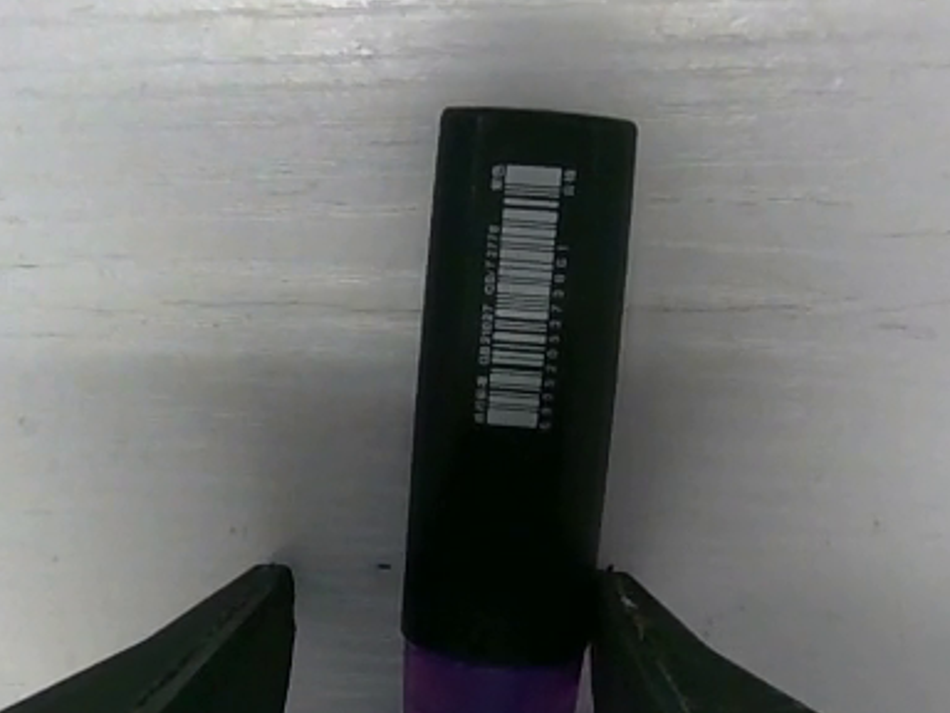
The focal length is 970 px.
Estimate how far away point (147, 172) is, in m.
0.128
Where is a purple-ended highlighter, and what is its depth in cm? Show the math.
Location: (530, 214)
Opposite edges: (413, 465), (605, 481)
Size in pixels = sqrt((605 - 413)^2 + (481 - 465)^2) = 193 px
Real size: about 2.5 cm
Depth = focal length * real size / size in pixels = 970 * 2.5 / 193 = 12.6 cm
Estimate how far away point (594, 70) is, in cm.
12.1
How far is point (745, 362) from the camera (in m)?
0.135
